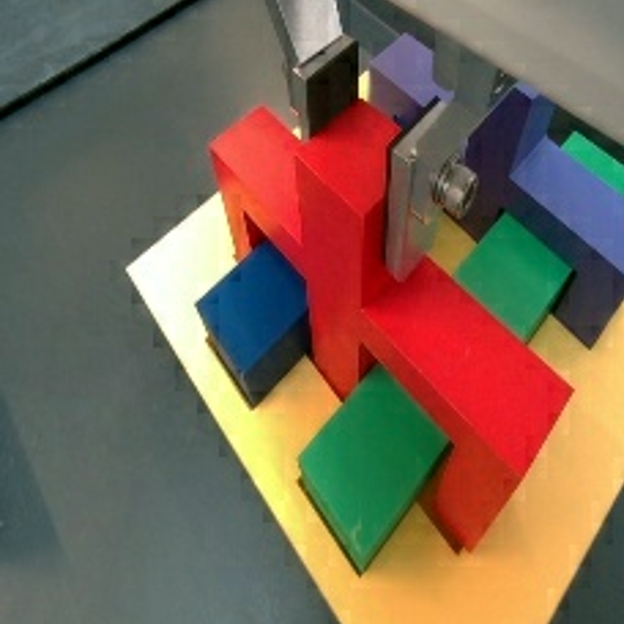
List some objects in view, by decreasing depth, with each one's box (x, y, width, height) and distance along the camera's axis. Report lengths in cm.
- purple block: [369, 33, 83, 96]; 22.6 cm
- green block: [454, 213, 118, 129]; 19.4 cm
- blue block: [197, 244, 112, 164]; 18.7 cm
- green block: [298, 364, 151, 208]; 15.9 cm

